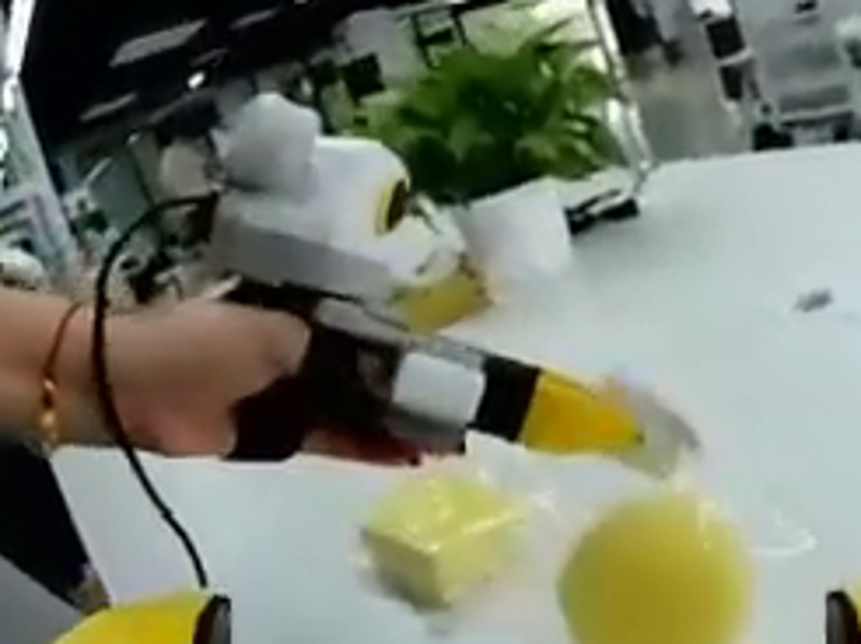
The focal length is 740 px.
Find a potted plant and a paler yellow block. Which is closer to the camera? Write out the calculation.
Potted plant: pixel (502, 124), depth: about 90.3 cm
Paler yellow block: pixel (439, 533), depth: about 42.3 cm
Comparison: 42.3 < 90.3
Closer: paler yellow block
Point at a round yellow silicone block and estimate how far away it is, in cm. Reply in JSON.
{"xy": [656, 586], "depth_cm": 27.2}
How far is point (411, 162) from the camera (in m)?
0.948
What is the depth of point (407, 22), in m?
5.760
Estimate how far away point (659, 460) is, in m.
0.292
